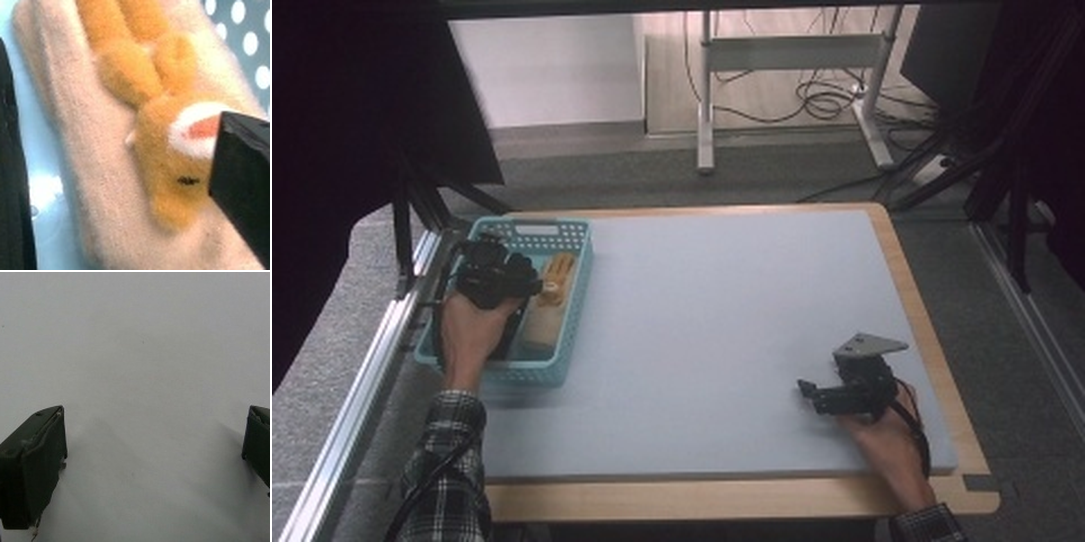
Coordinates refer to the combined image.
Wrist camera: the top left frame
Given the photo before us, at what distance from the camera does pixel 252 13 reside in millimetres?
168

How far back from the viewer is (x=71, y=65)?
156 millimetres

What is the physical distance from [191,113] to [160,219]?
0.113ft

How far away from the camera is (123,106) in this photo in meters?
0.148

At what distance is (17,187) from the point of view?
152 millimetres

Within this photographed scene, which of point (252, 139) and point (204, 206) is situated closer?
point (252, 139)

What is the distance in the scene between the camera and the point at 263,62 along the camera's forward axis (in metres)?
0.166

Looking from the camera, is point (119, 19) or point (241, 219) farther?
point (119, 19)

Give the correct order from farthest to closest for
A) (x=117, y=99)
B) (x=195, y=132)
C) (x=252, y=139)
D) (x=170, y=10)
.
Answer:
(x=170, y=10)
(x=117, y=99)
(x=195, y=132)
(x=252, y=139)

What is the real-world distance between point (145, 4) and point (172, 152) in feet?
0.245

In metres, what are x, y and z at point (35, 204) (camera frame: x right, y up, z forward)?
(-0.042, -0.029, 0.166)

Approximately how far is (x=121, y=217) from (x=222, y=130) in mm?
50

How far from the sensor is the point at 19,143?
0.550 feet

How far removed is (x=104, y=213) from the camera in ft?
0.449

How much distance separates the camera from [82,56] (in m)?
0.157

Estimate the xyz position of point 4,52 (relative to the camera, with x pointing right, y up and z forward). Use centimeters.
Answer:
(-6.0, 3.8, 17.8)

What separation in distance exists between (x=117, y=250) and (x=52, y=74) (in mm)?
73
